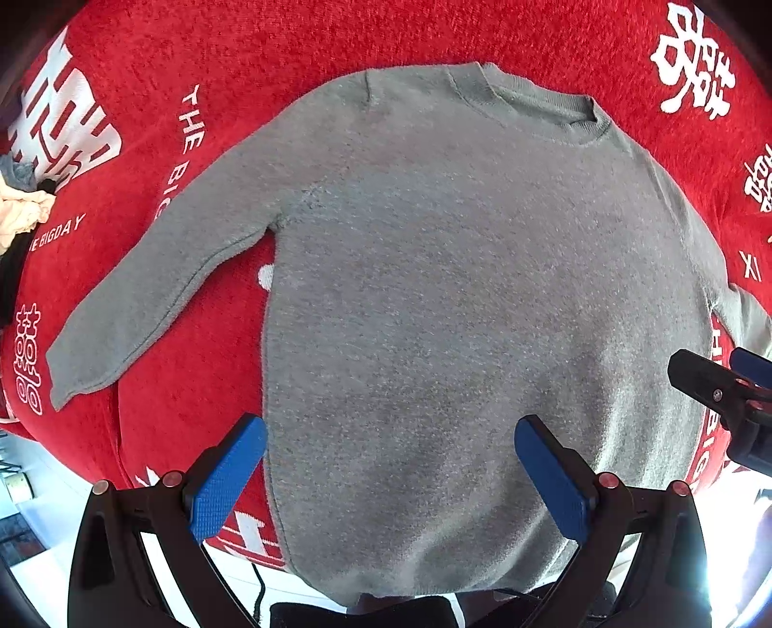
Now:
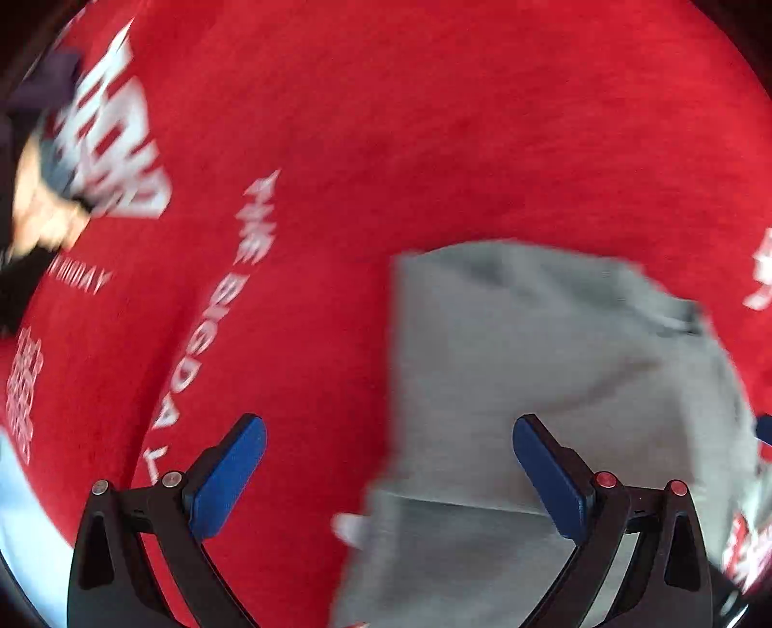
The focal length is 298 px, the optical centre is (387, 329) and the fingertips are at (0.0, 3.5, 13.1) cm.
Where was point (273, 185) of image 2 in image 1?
[197, 95]
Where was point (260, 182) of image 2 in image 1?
[187, 95]
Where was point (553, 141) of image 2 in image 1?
out of view
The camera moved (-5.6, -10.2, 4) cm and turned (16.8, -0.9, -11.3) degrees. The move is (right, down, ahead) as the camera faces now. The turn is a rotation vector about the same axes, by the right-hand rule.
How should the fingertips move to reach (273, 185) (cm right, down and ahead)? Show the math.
Same point in image 1: (197, 95)
Lens distortion: too large to triangulate
Estimated depth ≈ 25.6 cm
Right of the camera ≈ -11.3 cm
Down from the camera ≈ -14.3 cm
From the fingertips = (right, down, depth) − fingertips = (-11.3, -14.3, 25.6) − (0.0, 3.5, 13.1) = (-11.3, -17.8, 12.5) cm
Between the fingers? no
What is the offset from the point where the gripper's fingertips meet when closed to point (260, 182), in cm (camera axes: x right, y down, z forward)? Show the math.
Same point in image 1: (187, 95)
Lens distortion: too large to triangulate
Estimated depth ≈ 25.4 cm
Right of the camera ≈ -12.7 cm
Down from the camera ≈ -14.8 cm
From the fingertips = (right, down, depth) − fingertips = (-12.7, -14.8, 25.4) − (0.0, 3.5, 13.1) = (-12.7, -18.3, 12.3) cm
Between the fingers? no
